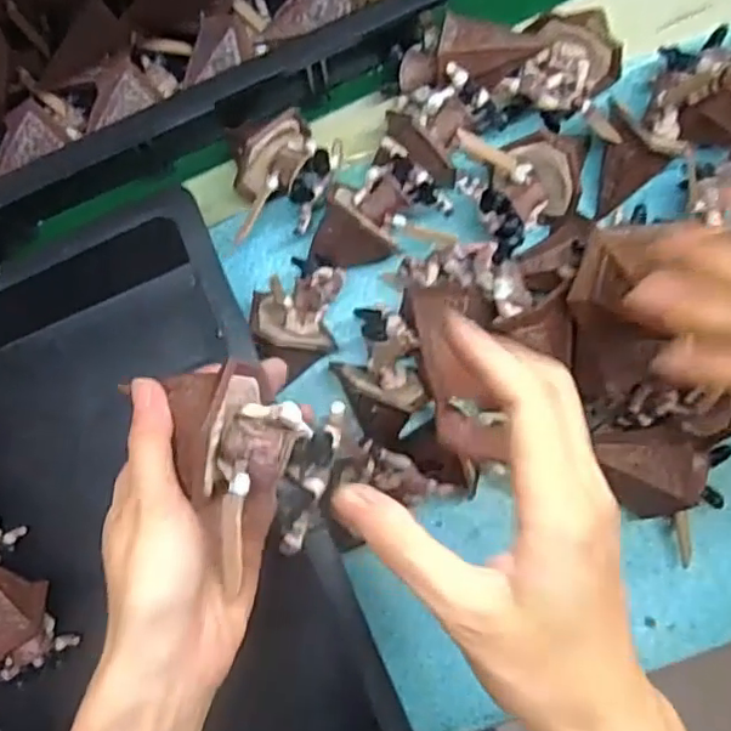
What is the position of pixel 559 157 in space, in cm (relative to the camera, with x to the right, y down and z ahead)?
(11.3, -12.8, 48.2)

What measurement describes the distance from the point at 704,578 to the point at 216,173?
1.436ft

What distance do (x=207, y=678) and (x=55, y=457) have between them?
287 millimetres

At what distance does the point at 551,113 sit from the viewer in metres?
0.498

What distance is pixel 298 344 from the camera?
46.8cm

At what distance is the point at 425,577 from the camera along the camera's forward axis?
239mm

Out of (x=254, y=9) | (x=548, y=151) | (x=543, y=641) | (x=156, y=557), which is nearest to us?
(x=543, y=641)

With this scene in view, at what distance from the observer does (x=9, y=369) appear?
49.4 cm

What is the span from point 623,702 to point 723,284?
0.579 feet

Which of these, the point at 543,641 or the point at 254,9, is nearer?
the point at 543,641

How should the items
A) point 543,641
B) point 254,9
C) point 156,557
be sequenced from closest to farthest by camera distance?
1. point 543,641
2. point 156,557
3. point 254,9

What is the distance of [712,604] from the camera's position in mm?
503

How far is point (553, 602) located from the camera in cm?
23.9

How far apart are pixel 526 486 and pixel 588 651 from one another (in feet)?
0.183

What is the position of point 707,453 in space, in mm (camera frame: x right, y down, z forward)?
(201, 56, 477)

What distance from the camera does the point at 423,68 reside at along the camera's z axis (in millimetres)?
509

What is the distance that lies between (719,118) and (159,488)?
417 millimetres

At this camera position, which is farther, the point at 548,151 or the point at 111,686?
the point at 548,151

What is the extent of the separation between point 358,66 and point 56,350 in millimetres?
314

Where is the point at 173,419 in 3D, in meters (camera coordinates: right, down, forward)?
(-0.084, 0.023, 0.291)

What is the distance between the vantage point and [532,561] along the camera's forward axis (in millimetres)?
242

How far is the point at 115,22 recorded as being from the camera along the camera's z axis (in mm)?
513
